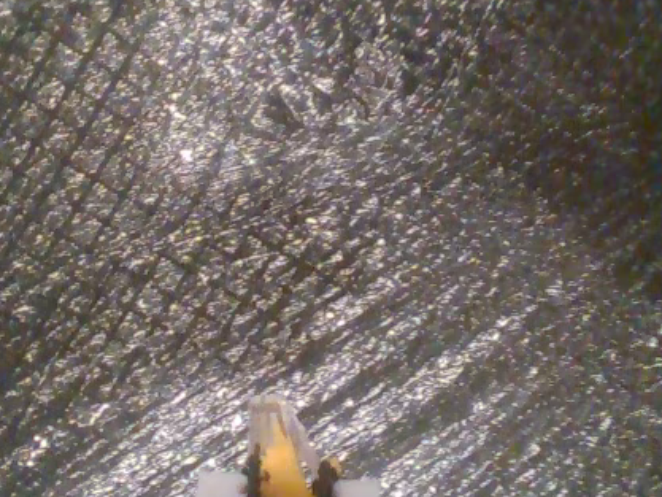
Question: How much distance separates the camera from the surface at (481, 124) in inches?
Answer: ~11.1 in.

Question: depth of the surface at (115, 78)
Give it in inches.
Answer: ~10.2 in.

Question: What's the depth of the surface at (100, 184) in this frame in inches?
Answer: ~10.4 in.

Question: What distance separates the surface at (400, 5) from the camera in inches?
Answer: ~10.7 in.

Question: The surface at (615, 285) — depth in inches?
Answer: ~11.8 in.

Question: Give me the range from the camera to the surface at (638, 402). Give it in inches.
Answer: ~12.2 in.

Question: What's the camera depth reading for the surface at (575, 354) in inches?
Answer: ~11.9 in.

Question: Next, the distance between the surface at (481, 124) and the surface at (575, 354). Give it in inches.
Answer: ~3.1 in.

